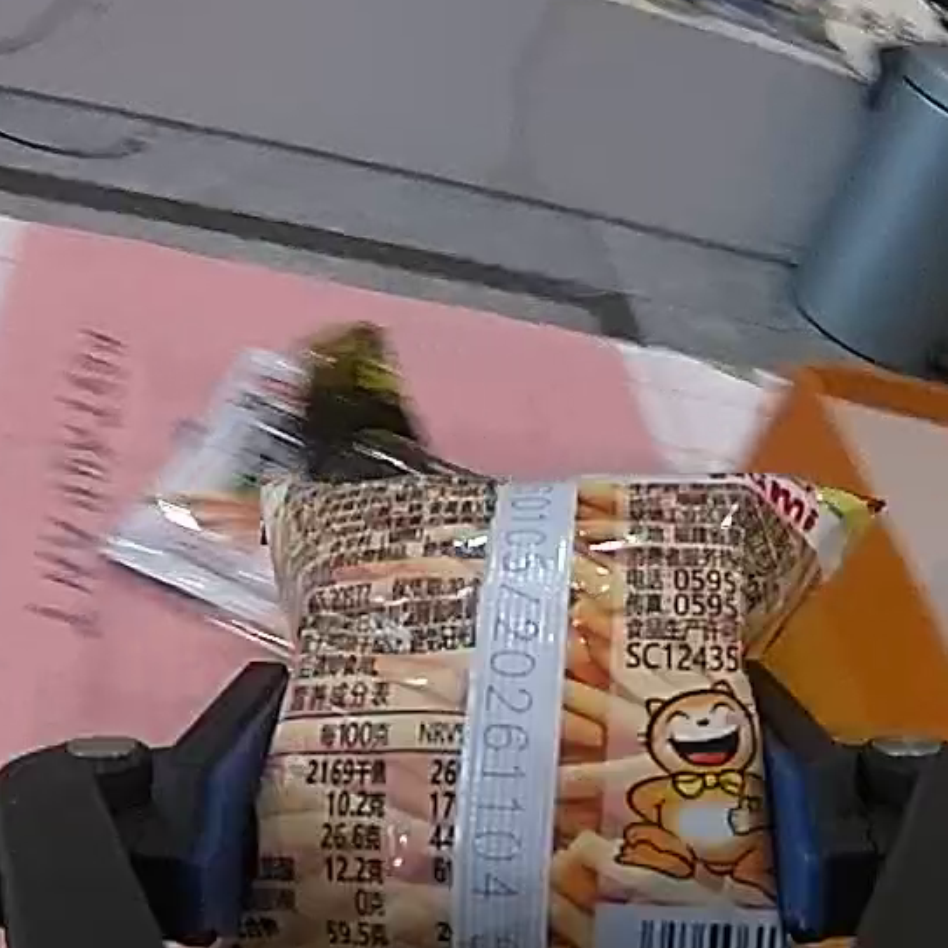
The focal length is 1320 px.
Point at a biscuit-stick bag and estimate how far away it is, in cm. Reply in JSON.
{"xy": [515, 828], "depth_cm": 11.8}
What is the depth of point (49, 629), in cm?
38.9
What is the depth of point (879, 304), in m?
1.71
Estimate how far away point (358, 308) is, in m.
0.60
